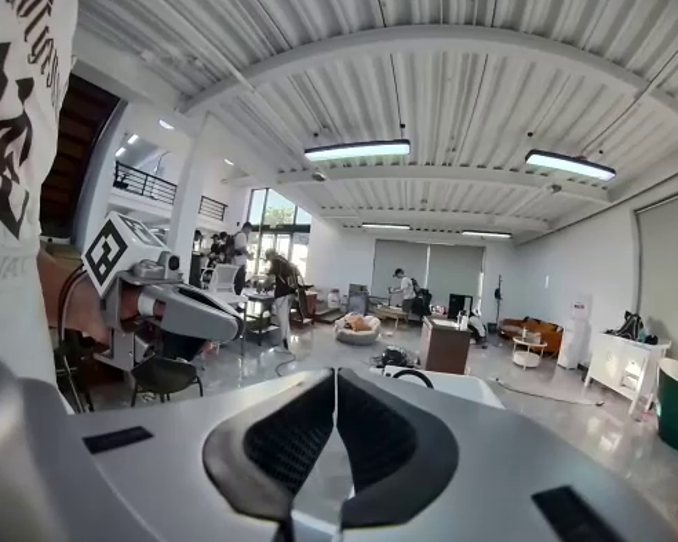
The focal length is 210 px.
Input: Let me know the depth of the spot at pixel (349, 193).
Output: 412 cm
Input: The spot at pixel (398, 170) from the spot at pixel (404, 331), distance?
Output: 385 cm
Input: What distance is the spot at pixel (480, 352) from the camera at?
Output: 361 cm
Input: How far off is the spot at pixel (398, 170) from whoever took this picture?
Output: 276 cm
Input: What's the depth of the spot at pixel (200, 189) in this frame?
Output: 202 cm
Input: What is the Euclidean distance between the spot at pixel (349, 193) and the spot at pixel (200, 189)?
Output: 285 cm
